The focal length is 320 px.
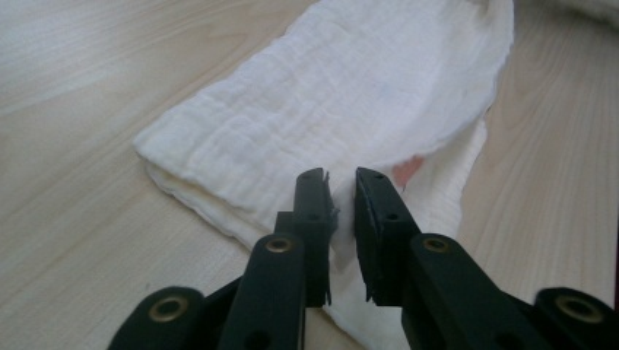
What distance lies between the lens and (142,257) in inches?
4.72

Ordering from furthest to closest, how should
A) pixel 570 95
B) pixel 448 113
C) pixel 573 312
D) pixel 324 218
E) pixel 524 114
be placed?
pixel 570 95 > pixel 524 114 > pixel 448 113 > pixel 324 218 > pixel 573 312

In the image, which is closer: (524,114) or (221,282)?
(221,282)

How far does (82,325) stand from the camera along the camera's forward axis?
105 mm

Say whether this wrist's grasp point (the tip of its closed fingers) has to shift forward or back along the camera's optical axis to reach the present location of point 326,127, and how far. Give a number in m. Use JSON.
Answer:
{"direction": "forward", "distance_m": 0.051}

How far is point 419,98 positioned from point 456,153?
0.140ft

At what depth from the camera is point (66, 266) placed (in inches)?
4.48

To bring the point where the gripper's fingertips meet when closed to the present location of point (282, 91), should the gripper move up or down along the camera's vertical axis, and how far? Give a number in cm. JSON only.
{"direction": "up", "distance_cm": 5.2}

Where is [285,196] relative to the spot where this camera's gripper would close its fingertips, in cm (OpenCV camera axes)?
(-1.9, 0.1, 0.9)

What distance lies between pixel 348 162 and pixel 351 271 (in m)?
0.059

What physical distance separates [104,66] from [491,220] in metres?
0.216

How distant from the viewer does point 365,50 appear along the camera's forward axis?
206 mm

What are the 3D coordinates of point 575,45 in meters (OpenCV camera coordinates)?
(0.233, -0.113, 0.275)

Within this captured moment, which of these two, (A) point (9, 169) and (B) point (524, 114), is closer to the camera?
(A) point (9, 169)

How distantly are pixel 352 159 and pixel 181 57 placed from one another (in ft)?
0.377

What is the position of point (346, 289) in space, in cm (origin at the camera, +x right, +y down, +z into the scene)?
(1.2, 3.8, 10.5)

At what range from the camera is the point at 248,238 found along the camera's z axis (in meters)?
0.110

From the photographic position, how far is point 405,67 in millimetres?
208

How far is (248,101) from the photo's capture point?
0.514 feet

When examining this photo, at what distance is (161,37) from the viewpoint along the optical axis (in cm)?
18.8

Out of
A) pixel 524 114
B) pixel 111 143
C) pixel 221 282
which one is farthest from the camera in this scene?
pixel 524 114

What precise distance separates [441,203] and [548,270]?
0.190ft

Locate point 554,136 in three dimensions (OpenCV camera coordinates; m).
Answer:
(0.157, -0.025, 0.202)

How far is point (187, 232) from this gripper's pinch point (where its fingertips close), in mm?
63

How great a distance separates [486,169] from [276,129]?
0.118m

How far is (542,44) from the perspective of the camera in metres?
0.267

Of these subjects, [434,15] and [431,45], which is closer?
[431,45]
